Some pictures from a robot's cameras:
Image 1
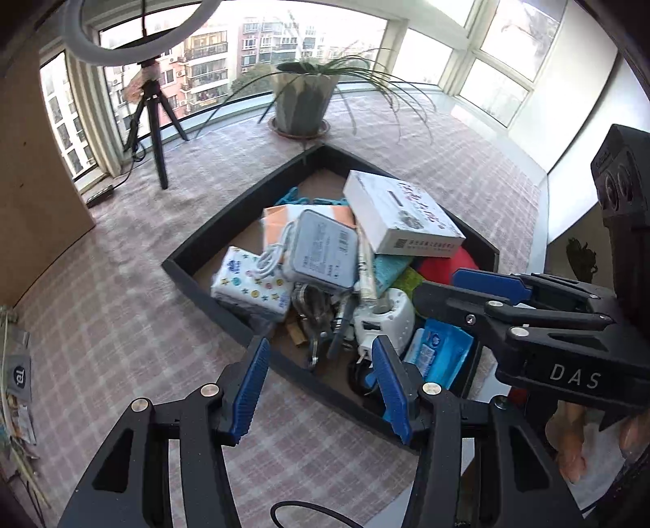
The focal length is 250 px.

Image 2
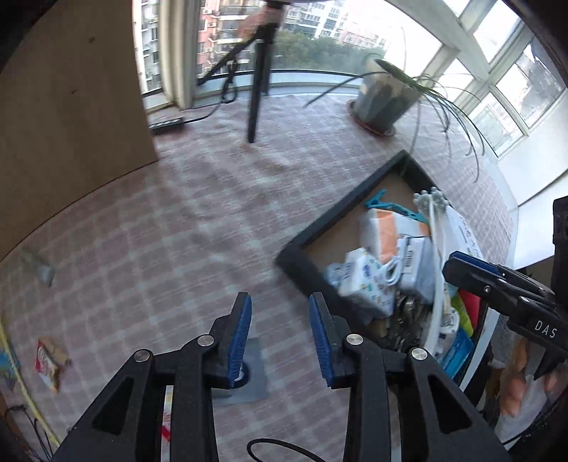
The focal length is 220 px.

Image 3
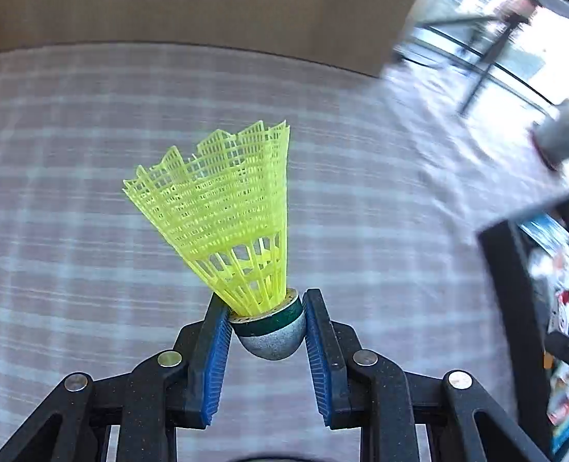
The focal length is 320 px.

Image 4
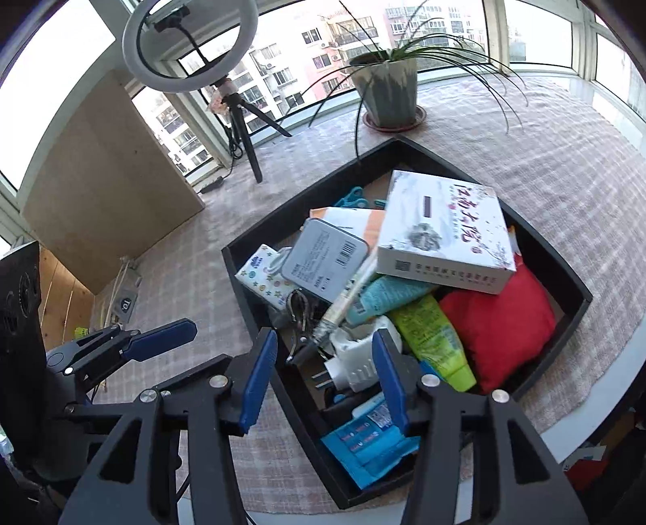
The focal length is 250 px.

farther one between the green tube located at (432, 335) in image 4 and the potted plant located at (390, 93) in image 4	the potted plant
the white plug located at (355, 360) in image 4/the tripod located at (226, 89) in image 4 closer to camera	the white plug
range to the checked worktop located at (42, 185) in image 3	14.4 cm
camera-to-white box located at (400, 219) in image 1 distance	24.5 cm
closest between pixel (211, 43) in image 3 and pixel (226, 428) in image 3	pixel (226, 428) in image 3
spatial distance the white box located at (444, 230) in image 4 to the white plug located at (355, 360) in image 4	12.8 cm
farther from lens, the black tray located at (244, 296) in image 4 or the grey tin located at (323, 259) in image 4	the black tray
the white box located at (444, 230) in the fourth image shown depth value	19.0 cm
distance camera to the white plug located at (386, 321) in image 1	20.9 cm
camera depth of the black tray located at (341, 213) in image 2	25.9 cm
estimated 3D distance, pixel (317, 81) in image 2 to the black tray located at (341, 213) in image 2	39.0 cm
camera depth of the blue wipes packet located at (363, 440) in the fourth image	18.2 cm
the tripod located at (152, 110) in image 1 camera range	25.8 cm
